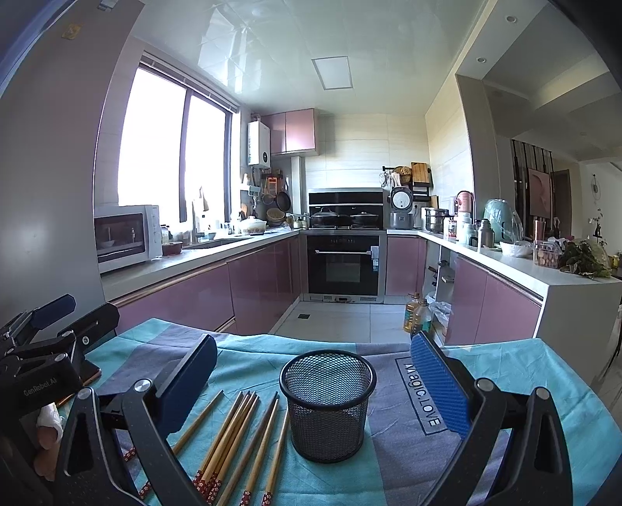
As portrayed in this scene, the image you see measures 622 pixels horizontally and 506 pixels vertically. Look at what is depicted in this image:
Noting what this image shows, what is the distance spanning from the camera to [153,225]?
870 millimetres

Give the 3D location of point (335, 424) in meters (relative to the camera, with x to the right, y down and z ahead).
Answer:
(0.019, 0.133, 0.173)

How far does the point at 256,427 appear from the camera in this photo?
0.231m

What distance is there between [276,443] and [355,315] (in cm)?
213.0

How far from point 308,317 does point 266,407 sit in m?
2.029

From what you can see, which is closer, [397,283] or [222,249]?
[222,249]

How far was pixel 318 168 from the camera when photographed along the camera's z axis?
2839mm

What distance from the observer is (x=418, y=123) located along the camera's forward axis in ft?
7.995

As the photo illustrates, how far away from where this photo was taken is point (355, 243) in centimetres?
243.4

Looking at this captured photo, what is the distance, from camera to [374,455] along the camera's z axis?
188 millimetres

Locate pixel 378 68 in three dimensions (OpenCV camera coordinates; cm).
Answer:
(55.9, -172.5, 145.7)

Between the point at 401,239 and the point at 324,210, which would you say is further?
the point at 324,210

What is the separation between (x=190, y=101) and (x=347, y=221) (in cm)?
201.9

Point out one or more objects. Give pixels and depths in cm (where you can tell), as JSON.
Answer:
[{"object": "microwave", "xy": [124, 238], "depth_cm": 72.0}, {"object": "cloth", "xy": [424, 393]}, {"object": "oven", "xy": [343, 265], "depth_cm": 251.9}, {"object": "black mesh cup", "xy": [327, 403]}]

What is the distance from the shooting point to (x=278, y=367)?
0.350 m

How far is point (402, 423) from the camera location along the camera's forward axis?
230 millimetres

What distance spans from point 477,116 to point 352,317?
2.164m

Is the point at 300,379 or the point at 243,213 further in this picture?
the point at 243,213
